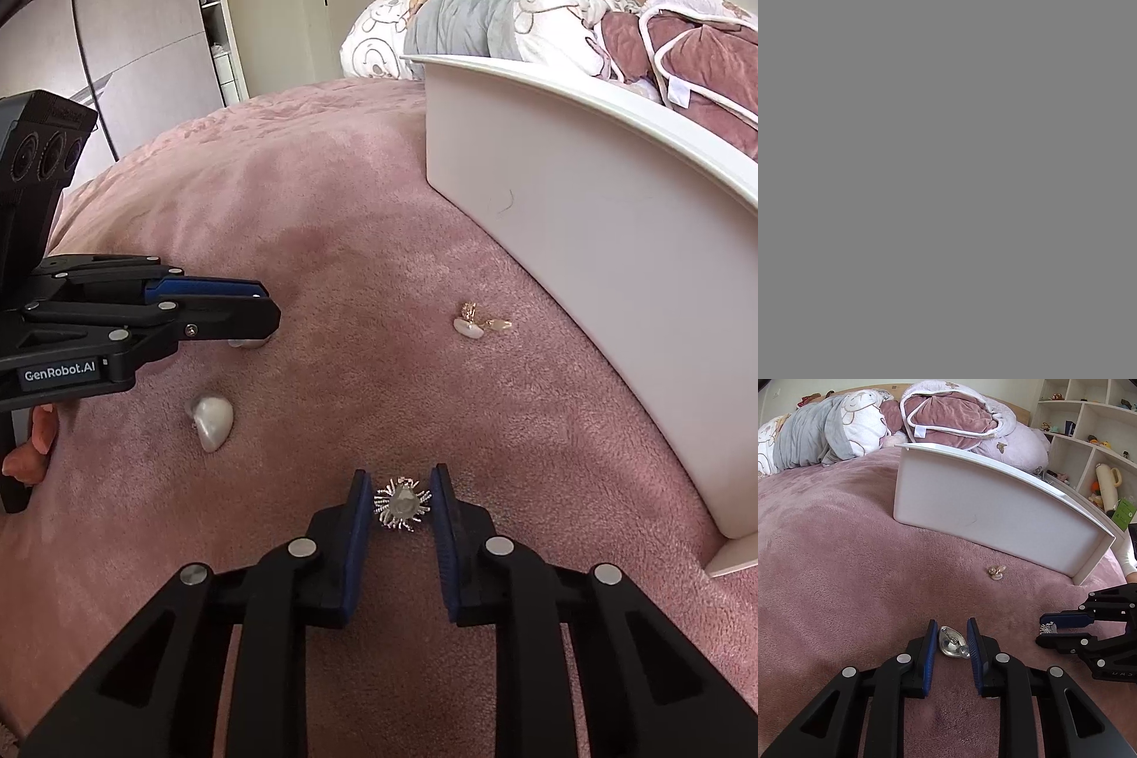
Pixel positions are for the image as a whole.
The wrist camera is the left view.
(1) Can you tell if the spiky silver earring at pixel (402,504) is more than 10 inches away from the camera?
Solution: no
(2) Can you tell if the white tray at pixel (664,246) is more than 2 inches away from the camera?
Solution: yes
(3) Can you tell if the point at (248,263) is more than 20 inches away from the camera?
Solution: no
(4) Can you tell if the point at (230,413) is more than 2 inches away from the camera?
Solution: yes
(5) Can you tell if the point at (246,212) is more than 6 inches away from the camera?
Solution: yes
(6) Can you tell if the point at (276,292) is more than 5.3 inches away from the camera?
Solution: yes
